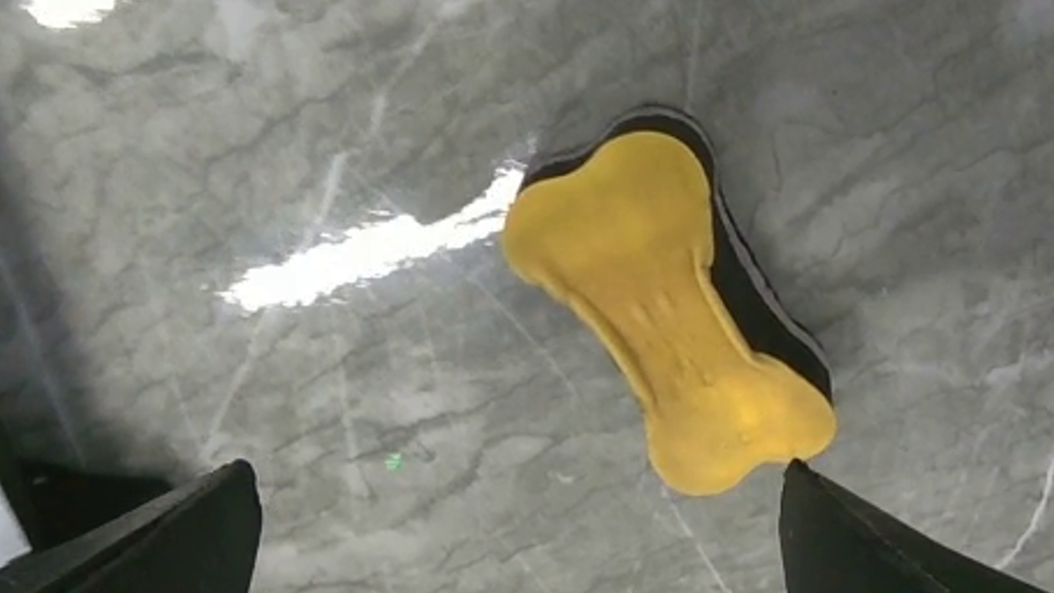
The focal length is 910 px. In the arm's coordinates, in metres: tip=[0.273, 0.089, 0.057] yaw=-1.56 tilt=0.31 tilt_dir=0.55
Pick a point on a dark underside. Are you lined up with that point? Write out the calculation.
Dark underside: pixel (767, 318)
Where the gripper would land: (562, 327)
Gap right in the image ~ 0.040 m
Gap up in the image ~ 0.012 m
Image right, in the arm's axes = (cos(yaw), sin(yaw)) = (cos(-1.56), sin(-1.56)) = (0.011, -1.000)
Image up, in the arm's axes = (-sin(yaw), cos(yaw)) = (1.000, 0.011)
Move = gap right * image right + gap up * image up = 0.040 * (0.011, -1.000) + 0.012 * (1.000, 0.011) = (0.012, -0.040) m
Target = tip + move = (0.273, 0.089) + (0.012, -0.040) = (0.285, 0.049) m
Distance to move = sqrt(0.012**2 + (-0.040)**2) = 0.042 m
Lined up (within 0.02 m)? 0.042 >= 0.02, so no
